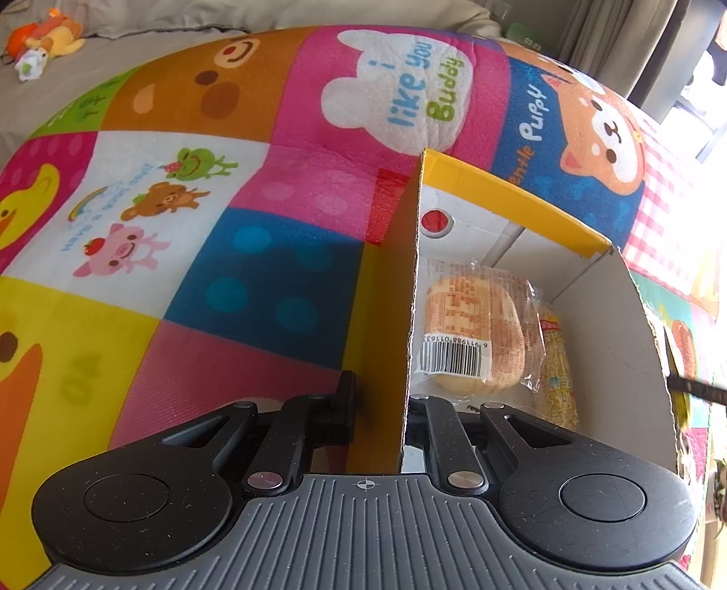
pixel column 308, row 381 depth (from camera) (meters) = 0.16
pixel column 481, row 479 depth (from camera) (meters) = 0.06
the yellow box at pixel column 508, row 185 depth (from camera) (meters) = 0.18
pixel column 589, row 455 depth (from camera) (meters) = 0.06
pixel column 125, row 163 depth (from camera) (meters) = 0.25
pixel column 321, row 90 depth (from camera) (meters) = 0.26
